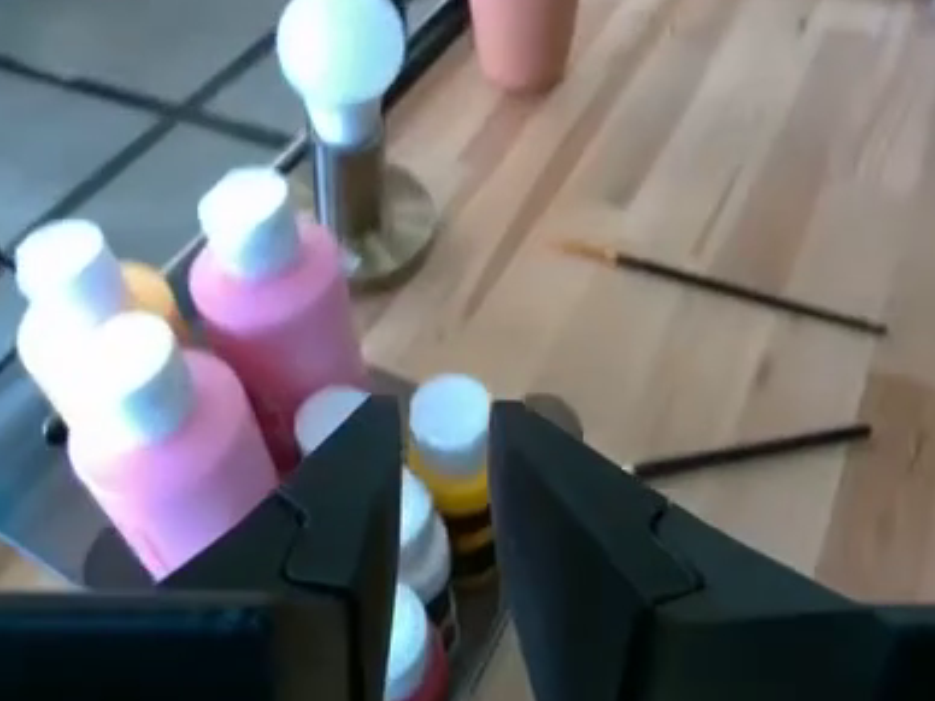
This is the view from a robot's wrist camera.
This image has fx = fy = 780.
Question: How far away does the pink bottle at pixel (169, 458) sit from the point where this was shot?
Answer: It's about 20.1 centimetres away.

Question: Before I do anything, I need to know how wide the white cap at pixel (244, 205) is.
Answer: The white cap at pixel (244, 205): about 2.7 centimetres.

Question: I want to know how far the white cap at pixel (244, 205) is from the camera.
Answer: Somewhere near 22.8 centimetres.

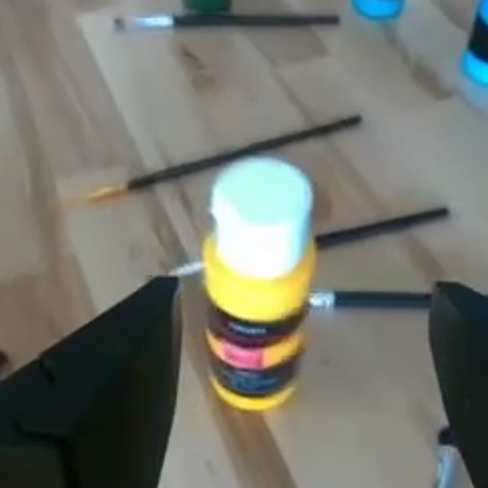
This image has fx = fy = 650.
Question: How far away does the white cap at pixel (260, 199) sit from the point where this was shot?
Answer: It's about 17.3 centimetres away.

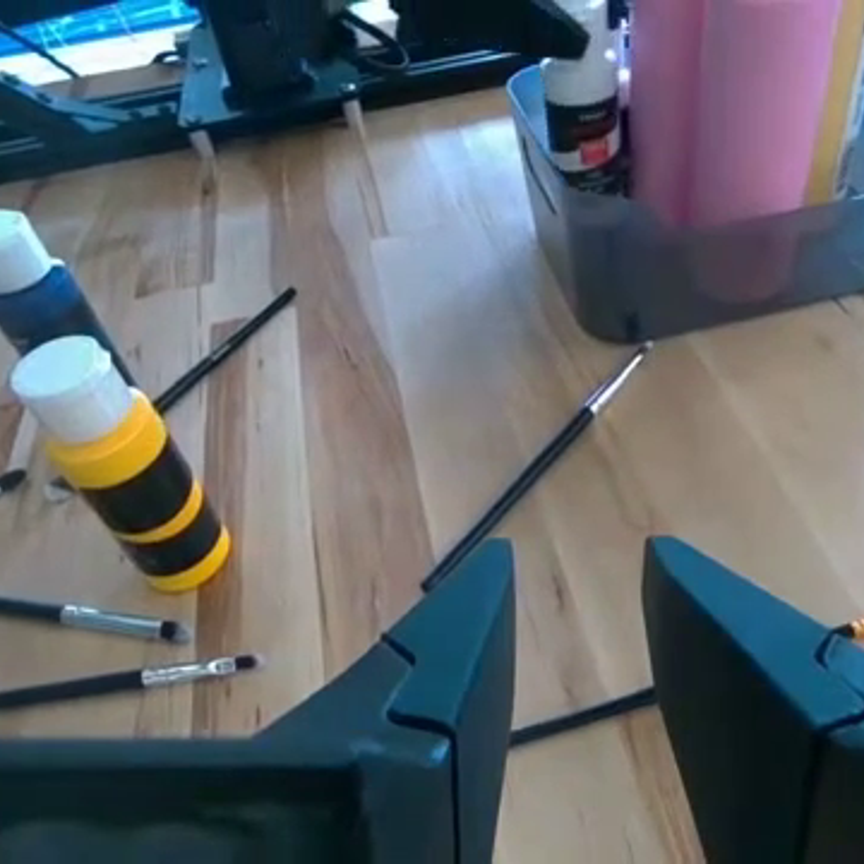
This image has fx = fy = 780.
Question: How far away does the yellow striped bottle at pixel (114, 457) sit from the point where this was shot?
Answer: It's about 23.9 centimetres away.

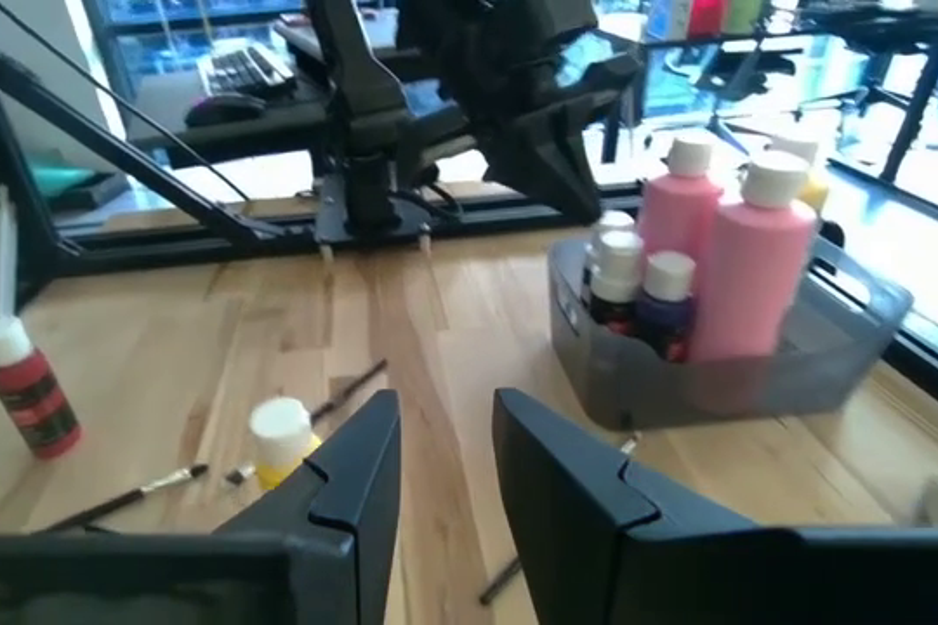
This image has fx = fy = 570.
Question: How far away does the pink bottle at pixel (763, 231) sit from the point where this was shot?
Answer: It's about 29.9 centimetres away.

